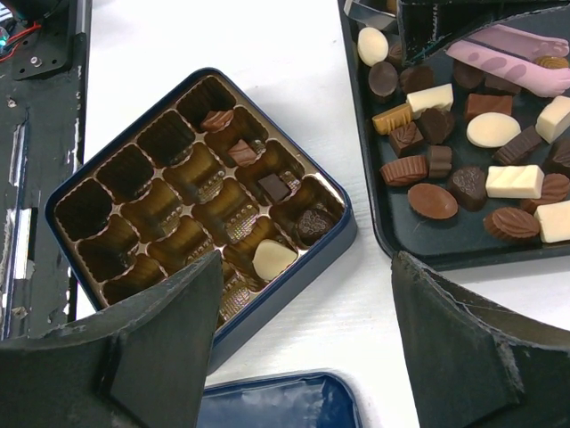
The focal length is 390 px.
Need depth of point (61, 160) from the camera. Approximately 40.4cm.
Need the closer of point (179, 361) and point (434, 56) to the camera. Point (179, 361).
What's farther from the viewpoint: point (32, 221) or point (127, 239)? Point (32, 221).
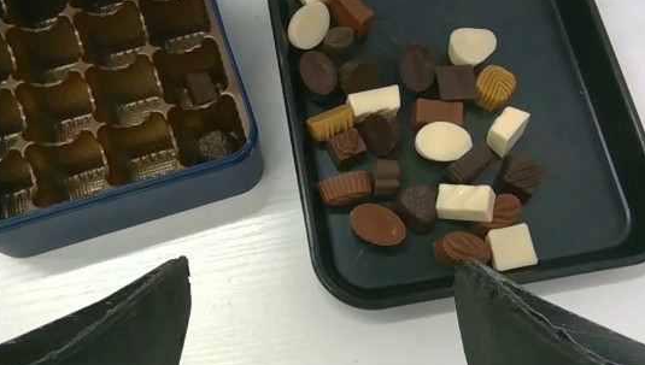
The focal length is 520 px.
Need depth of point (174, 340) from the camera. Approximately 13.0cm.
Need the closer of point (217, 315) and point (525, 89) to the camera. Point (217, 315).
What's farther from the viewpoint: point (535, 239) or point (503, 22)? Point (503, 22).
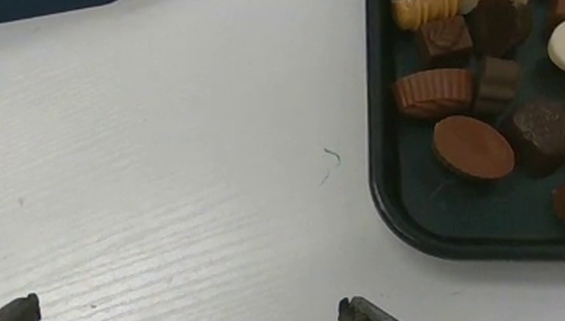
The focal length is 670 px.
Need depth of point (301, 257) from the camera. Approximately 31.6cm.
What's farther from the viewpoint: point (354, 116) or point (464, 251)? Point (354, 116).
